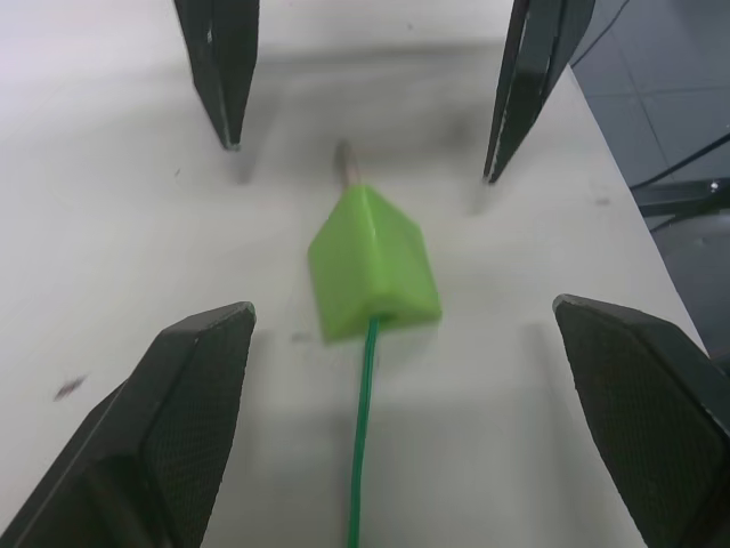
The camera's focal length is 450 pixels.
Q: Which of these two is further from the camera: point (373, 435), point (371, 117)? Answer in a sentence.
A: Point (371, 117) sits farther back.
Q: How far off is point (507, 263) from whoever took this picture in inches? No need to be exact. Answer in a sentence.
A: That's 5 in.
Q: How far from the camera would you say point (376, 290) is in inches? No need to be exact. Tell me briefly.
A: Maybe 4 in.
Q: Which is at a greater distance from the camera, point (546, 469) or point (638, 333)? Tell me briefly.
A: Looks like point (546, 469).
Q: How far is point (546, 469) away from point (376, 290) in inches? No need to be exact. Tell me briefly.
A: approx 2 in
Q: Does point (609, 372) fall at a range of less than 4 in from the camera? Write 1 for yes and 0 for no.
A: 1
